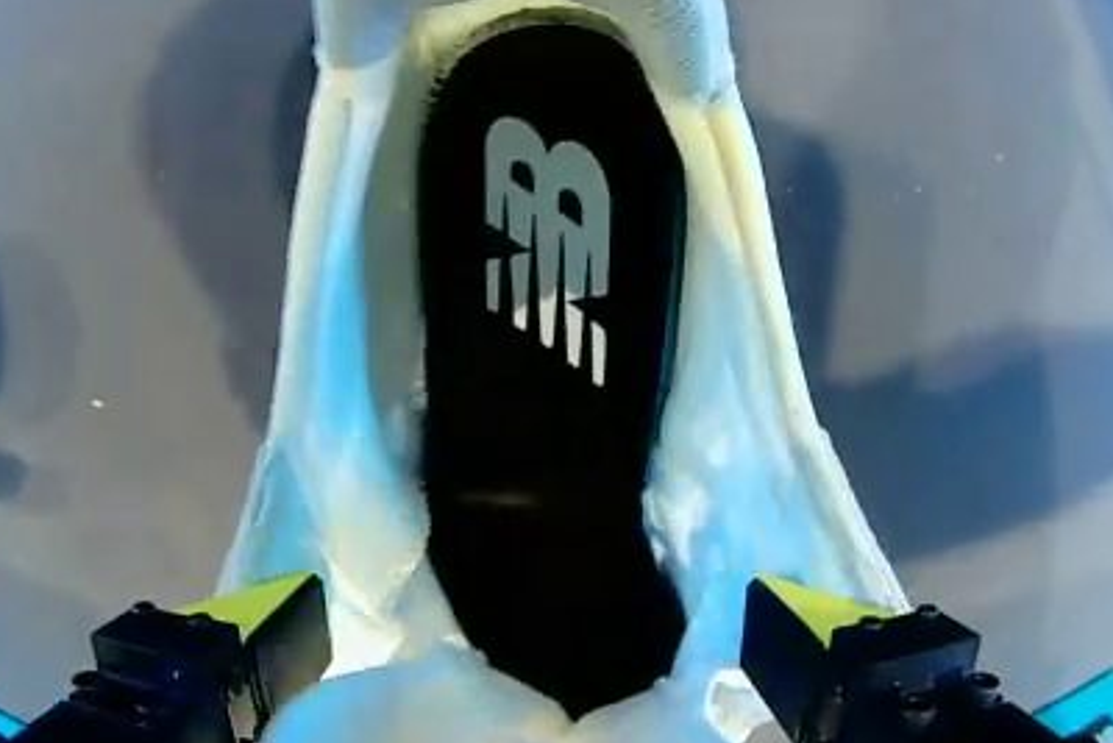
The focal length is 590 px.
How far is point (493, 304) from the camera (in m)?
0.136
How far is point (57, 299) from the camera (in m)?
0.161
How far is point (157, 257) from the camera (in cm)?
16.1
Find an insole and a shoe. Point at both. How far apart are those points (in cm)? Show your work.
Insole: at (552, 173), depth ≈ 12.3 cm
Shoe: at (546, 446), depth ≈ 14.3 cm
Offset in the image plane ≈ 6.1 cm
Depth offset = 14.3 − 12.3 = 2.0 cm
Straight-line distance = √(offset in the image plane² + depth offset²) = √(6.1² + 2.0²) = 6.4 cm
